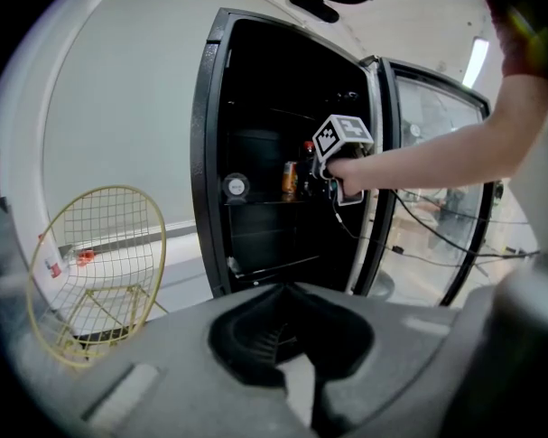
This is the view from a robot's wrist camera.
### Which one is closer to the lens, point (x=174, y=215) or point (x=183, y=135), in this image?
Point (x=183, y=135)

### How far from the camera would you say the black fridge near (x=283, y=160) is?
Around 20.2 in

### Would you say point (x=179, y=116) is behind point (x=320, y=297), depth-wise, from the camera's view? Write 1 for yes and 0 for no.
1

